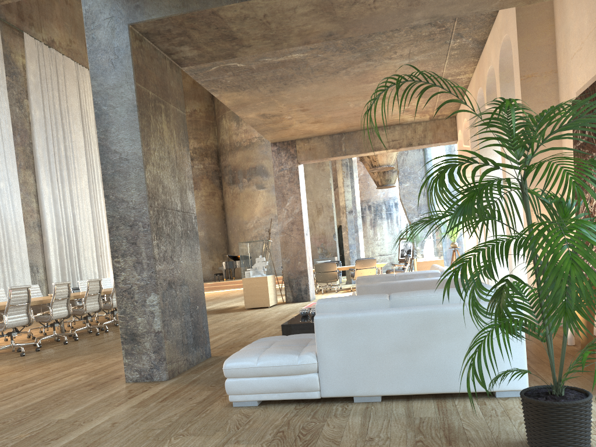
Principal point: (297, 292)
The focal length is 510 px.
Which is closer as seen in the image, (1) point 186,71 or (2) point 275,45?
(2) point 275,45

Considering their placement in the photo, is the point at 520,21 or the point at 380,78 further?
the point at 380,78

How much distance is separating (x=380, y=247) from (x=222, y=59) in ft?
66.1

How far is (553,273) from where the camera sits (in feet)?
6.25

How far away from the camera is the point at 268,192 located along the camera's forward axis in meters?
26.0

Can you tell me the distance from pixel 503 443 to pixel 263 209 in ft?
79.5

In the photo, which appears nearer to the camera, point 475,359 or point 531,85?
point 475,359

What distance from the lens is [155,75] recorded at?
16.6 ft

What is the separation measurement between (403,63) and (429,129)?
390 cm

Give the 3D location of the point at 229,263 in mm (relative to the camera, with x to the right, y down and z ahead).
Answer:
(-3369, -1403, 24985)

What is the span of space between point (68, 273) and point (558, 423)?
16.8 m

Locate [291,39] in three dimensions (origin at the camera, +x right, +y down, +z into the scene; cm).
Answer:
(-6, -259, 524)

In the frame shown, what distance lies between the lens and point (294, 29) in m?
5.02

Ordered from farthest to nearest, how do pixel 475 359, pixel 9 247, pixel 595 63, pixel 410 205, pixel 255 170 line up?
pixel 255 170 → pixel 410 205 → pixel 9 247 → pixel 595 63 → pixel 475 359

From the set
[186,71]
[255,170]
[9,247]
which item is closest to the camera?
[186,71]

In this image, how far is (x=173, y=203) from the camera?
5232 mm

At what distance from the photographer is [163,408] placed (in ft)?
12.5

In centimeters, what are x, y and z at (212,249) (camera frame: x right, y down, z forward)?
(-465, -234, 2770)

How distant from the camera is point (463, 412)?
3.09m

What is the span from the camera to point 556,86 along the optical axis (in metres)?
5.53

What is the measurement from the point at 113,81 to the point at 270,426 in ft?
11.5

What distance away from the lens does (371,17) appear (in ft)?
16.1

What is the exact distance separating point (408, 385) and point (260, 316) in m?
6.69
